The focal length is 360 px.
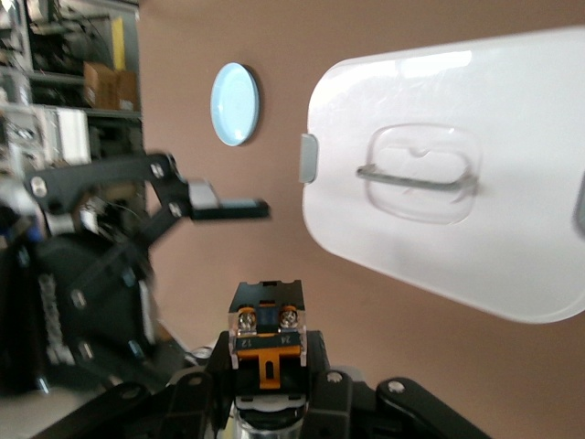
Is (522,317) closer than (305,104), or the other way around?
(522,317)

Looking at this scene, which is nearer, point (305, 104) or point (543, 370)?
point (543, 370)

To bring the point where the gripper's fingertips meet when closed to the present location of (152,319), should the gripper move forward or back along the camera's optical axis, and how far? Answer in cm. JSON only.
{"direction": "forward", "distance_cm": 5.2}

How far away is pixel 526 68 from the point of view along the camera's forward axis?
27.9cm

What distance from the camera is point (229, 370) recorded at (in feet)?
0.45

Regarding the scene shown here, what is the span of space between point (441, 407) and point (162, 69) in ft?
4.12

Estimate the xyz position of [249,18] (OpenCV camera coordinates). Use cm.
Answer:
(-9.8, -44.2, 76.7)

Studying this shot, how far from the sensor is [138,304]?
206mm

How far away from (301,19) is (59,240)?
0.61 metres

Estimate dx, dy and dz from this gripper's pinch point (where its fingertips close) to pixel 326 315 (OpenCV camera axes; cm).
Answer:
(7.5, 12.9, 54.7)

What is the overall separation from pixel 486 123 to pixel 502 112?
0.01m

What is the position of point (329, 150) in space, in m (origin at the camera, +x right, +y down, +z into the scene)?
(0.043, -0.088, 0.442)

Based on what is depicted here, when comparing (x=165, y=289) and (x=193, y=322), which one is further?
(x=165, y=289)

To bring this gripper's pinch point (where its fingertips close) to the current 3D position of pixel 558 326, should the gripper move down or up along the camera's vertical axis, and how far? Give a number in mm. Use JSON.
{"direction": "down", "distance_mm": 65}

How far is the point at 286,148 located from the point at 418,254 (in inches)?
16.95

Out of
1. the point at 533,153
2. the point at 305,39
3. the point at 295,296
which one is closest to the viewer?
the point at 295,296

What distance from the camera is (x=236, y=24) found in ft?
2.65

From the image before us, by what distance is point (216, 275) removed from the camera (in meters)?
1.04

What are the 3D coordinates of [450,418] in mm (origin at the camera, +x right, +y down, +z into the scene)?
(42, 53, 94)

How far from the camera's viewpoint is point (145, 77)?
1244 mm

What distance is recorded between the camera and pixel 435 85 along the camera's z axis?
33.5 cm

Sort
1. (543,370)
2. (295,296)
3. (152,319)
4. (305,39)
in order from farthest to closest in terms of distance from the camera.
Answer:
(305,39)
(543,370)
(152,319)
(295,296)

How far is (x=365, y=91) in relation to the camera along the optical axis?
1.291ft

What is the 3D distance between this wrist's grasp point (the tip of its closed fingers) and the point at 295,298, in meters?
0.04

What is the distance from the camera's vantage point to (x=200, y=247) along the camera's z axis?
3.586ft

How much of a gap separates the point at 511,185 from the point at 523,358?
27.9cm

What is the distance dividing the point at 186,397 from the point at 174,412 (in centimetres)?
1.1
